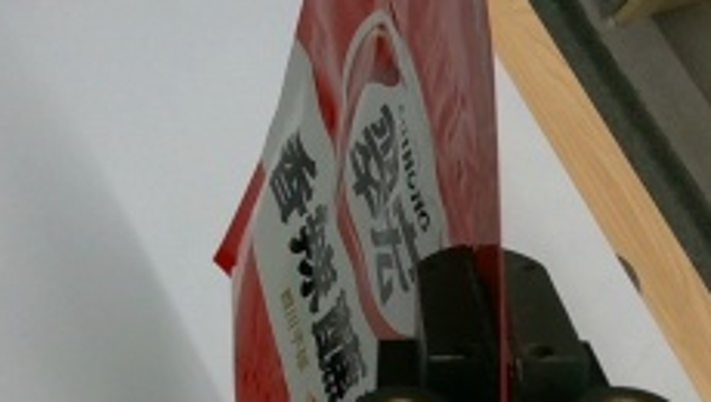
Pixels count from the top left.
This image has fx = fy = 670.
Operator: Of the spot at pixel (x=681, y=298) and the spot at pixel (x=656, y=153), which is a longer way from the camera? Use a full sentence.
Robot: Between the spot at pixel (x=681, y=298) and the spot at pixel (x=656, y=153), the one lying at greater depth is the spot at pixel (x=656, y=153).
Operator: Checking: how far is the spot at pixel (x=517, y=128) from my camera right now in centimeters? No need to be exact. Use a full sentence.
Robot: Seen from the camera, the spot at pixel (x=517, y=128) lies at a depth of 49cm.
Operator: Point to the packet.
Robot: (x=366, y=199)
